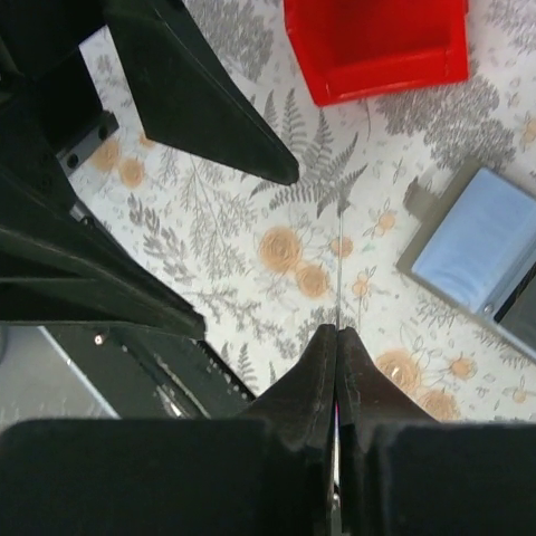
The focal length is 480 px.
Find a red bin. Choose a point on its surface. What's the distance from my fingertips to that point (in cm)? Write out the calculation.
Where the fingertips would meet: at (338, 333), depth ≈ 14.9 cm
Red bin: at (400, 38), depth ≈ 38.7 cm
Ahead = object depth - fingertip depth = 38.7 - 14.9 = 23.8 cm
Right of the fingertips ≈ 4.9 cm
Down from the fingertips ≈ -20.8 cm
Straight-line distance = √(ahead² + right² + down²) = √(23.8² + 4.9² + (-20.8)²) = 32.0 cm
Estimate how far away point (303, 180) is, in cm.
41.8
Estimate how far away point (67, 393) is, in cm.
50.1
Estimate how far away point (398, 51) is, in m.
0.388
